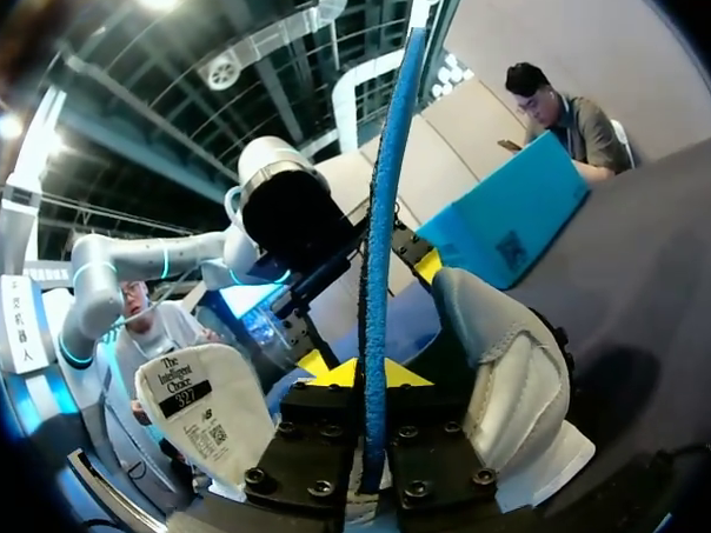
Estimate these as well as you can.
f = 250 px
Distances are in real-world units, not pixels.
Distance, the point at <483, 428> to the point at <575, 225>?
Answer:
37.1cm
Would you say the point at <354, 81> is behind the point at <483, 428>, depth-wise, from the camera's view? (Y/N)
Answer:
Y
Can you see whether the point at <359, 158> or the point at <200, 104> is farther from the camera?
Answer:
the point at <200, 104>
